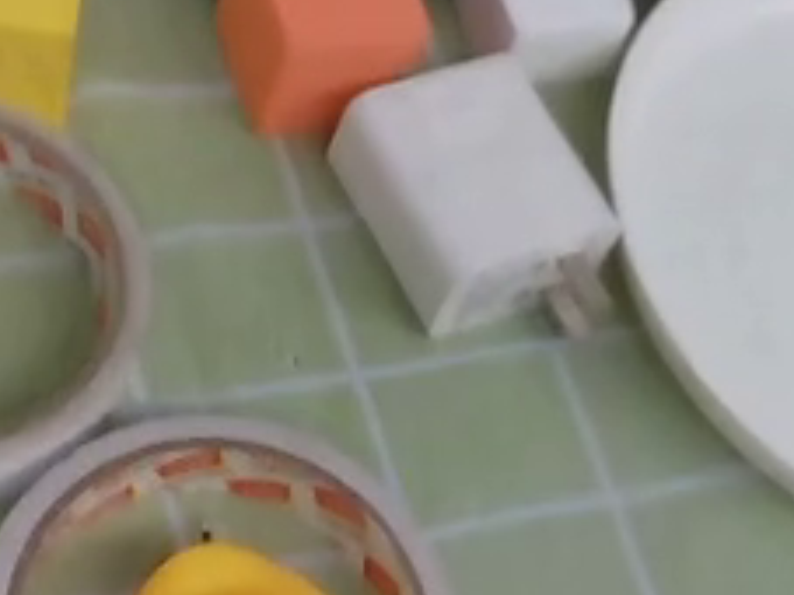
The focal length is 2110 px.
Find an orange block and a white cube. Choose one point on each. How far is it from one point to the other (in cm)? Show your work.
Orange block: at (320, 15), depth ≈ 46.6 cm
White cube: at (480, 208), depth ≈ 45.9 cm
Difference across the image ≈ 5.6 cm
Depth difference = 46.6 − 45.9 = 0.7 cm
Total distance = √(difference across the image² + depth difference²) = √(5.6² + 0.7²) = 5.6 cm
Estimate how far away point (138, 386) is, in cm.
44.1
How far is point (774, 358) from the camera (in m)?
0.495
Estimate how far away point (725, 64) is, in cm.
54.3
